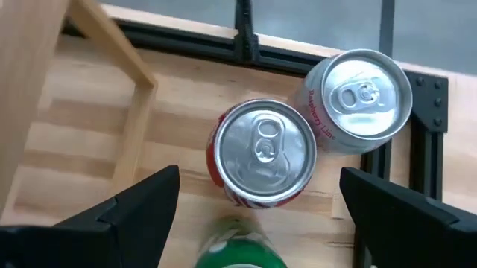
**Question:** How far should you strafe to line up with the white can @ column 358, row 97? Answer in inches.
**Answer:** 2.2 inches right.

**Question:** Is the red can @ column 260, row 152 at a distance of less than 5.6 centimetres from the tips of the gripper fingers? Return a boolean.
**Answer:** True

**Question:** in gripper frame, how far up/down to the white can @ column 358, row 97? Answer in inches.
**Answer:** 1.1 inches up.

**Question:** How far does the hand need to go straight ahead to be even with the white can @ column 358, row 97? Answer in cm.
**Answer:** 4.2 centimetres.

